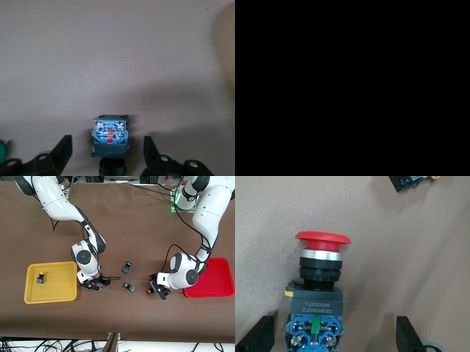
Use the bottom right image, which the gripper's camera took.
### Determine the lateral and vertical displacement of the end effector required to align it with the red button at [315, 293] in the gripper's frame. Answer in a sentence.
Shift 12 millimetres to the left and 29 millimetres up.

